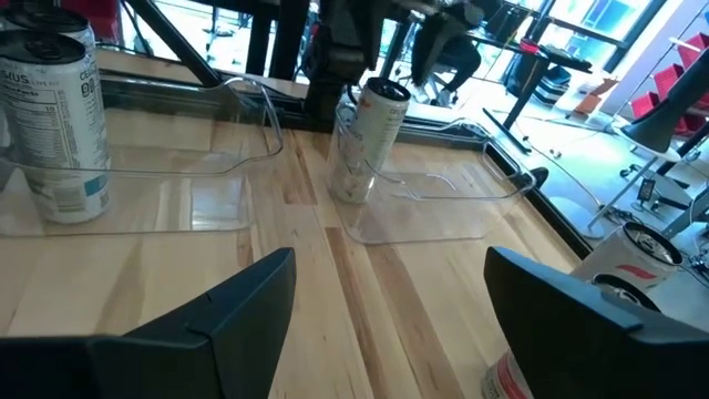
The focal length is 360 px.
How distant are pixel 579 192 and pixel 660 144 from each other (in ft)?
3.053

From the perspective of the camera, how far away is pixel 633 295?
26.1 centimetres

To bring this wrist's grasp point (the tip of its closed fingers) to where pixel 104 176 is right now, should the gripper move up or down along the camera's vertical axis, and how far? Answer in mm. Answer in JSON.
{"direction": "up", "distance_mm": 40}

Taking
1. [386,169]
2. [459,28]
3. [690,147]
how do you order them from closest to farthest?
[459,28]
[386,169]
[690,147]

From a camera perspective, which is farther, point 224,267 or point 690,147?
point 690,147

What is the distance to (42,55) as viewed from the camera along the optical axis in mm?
252

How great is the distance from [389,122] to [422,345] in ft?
0.780

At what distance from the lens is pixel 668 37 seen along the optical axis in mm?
3640

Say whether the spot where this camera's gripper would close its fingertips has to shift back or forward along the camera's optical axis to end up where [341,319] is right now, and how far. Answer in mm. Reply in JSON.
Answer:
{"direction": "forward", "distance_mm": 242}

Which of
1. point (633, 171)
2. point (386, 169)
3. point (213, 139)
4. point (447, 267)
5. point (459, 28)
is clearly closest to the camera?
point (459, 28)

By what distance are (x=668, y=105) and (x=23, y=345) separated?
2.691 metres

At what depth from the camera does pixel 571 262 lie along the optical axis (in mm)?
550

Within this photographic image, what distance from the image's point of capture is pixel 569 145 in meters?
3.773

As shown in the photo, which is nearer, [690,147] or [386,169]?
[386,169]

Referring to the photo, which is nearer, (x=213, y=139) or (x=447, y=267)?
(x=447, y=267)

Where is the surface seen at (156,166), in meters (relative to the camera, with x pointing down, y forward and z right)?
(-0.040, 0.431, -0.246)

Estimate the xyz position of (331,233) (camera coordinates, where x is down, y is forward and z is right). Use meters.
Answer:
(0.041, 0.438, -0.035)

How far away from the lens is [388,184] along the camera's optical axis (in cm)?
55.7

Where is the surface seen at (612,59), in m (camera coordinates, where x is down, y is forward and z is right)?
(-1.607, 4.073, 2.879)

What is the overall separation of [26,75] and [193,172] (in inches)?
8.19

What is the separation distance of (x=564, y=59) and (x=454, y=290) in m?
2.998

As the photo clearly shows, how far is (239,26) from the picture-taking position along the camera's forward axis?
3164 millimetres

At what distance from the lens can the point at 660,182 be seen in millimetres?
3219

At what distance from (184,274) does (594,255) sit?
0.404 metres

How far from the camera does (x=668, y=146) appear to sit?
6.884 ft

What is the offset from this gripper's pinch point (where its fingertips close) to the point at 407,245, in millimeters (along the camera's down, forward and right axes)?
(41, 356, 49)

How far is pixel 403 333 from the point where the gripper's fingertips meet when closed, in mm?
280
